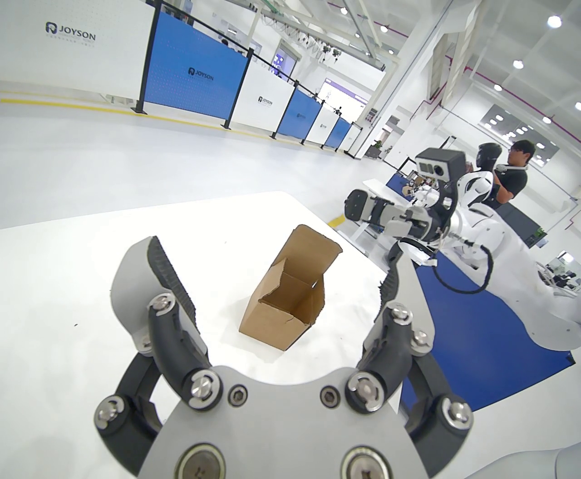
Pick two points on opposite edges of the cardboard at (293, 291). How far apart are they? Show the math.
Physical span ≈ 18.4 cm
Edge pixels: (264, 342), (325, 236)
Apparent span = √((325 - 264)² + (342 - 236)²) = 122 px
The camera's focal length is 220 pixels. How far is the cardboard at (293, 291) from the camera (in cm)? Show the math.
Depth = focal length × physical span / apparent span = 220 × 18.4 / 122 = 33.2 cm
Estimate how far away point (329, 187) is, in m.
3.797
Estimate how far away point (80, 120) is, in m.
1.693
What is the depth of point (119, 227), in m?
0.368
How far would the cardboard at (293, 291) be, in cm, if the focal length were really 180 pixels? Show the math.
Depth = focal length × physical span / apparent span = 180 × 18.4 / 122 = 27.1 cm
